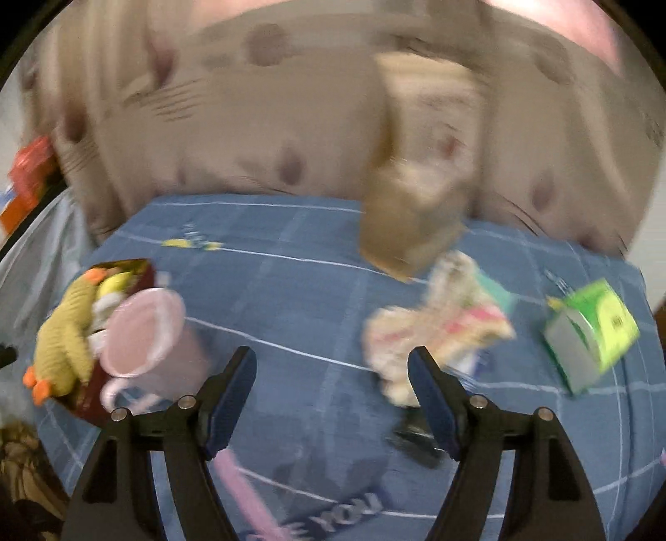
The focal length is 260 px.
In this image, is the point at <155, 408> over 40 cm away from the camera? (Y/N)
N
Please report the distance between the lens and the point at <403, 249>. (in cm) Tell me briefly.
27.2 cm from the camera.
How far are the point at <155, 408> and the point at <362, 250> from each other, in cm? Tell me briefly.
The distance is about 32.0 cm.
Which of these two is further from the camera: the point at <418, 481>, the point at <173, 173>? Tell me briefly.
The more distant is the point at <173, 173>.
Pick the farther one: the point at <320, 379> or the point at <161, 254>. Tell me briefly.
The point at <161, 254>.
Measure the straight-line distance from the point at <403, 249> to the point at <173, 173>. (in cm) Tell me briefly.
Approximately 54.0 cm.
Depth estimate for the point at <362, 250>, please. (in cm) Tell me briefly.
Looks like 33.6 cm.
